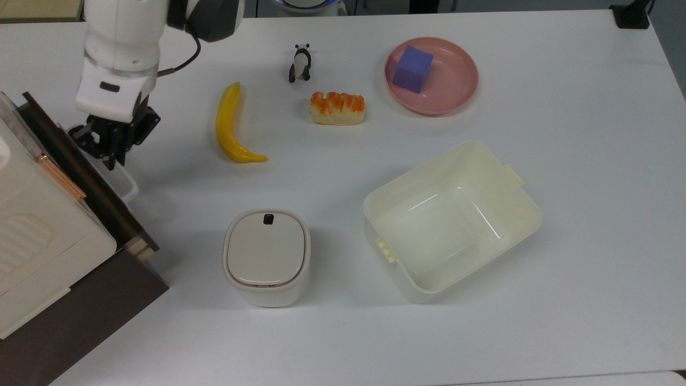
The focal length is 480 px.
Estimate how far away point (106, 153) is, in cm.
71.5
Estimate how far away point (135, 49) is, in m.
0.554
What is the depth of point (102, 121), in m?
0.655
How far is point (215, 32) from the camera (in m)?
0.628
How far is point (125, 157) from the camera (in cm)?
76.1
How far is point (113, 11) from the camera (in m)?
0.510
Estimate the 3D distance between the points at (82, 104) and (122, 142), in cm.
18.4
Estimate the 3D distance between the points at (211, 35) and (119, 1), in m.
0.139
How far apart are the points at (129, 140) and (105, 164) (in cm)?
6.3
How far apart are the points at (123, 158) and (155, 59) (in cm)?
22.4
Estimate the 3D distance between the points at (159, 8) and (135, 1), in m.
0.030
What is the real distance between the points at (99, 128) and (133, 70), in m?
0.132
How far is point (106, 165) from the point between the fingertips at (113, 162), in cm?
2.1
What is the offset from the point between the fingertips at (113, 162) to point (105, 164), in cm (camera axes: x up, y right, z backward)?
-0.5, -0.2, 2.2
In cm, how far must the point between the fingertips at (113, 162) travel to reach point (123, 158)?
2.3
